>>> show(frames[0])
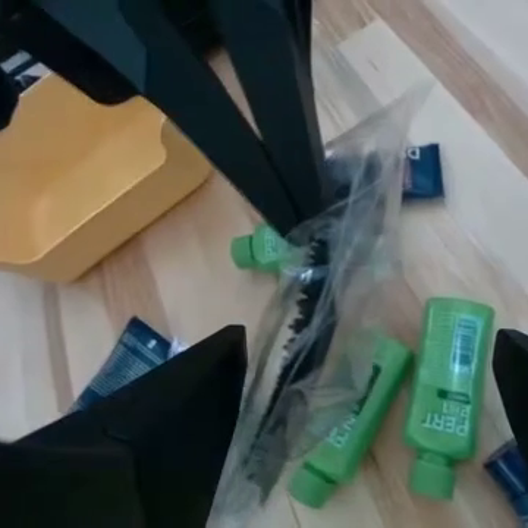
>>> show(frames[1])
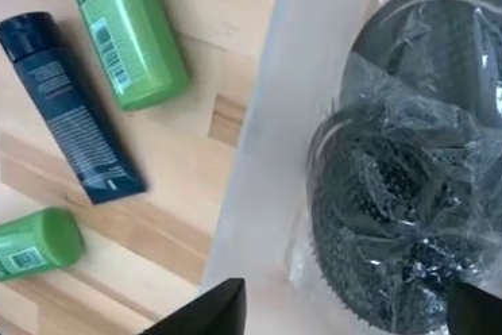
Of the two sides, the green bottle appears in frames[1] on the left.
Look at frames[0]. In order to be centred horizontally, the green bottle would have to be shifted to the left.
